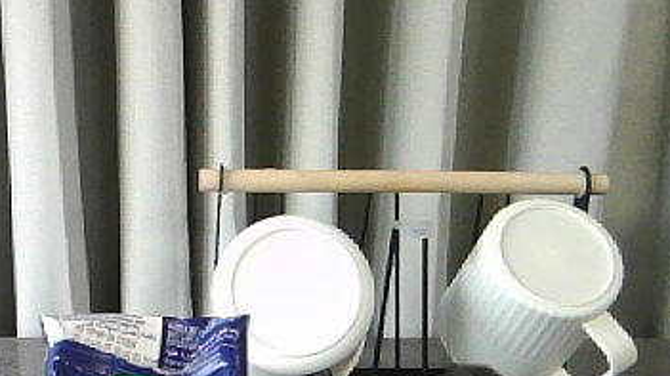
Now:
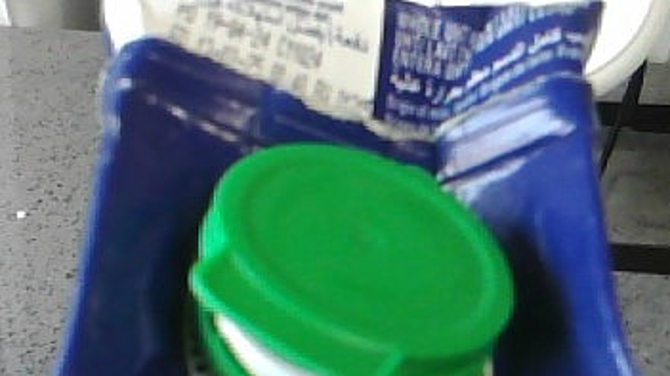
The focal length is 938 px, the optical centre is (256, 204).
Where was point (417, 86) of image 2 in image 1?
[177, 353]
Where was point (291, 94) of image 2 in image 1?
[123, 359]
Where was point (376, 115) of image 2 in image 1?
[159, 366]
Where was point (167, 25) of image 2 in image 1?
[71, 334]
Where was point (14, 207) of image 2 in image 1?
out of view
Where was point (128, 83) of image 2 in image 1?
[58, 357]
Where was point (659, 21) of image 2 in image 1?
[367, 311]
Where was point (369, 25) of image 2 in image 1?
[156, 329]
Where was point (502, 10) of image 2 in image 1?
[211, 319]
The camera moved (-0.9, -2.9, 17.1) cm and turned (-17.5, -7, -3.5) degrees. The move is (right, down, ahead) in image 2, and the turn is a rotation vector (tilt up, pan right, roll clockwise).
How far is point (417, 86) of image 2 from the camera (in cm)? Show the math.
Match in image 1: (177, 353)
Lens distortion: small
Without the rotation = (177, 353) rotated by (17.5, 7, 3.5) degrees = (293, 62)
Disparity in x = 293 - 417 = -124 px
Pixels from centre = 293 - 256 = 37 px
Depth = (focal length * move right - pixels from centre * move ahead) / disparity = (938 * (-0.9) - 37 * 17.1) / (-124) = (-844.2 - 632.7) / (-124) = -1476.9 / (-124) = 11.9 cm
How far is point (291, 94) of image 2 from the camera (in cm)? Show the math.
Match in image 1: (123, 359)
Lens distortion: small
Without the rotation = (123, 359) rotated by (17.5, 7, 3.5) degrees = (239, 65)
Disparity in x = 239 - 291 = -52 px
Pixels from centre = 239 - 256 = -17 px
Depth = (focal length * move right - pixels from centre * move ahead) / disparity = (938 * (-0.9) - (-17) * 17.1) / (-52) = (-844.2 - (-290.7)) / (-52) = -553.5 / (-52) = 10.6 cm
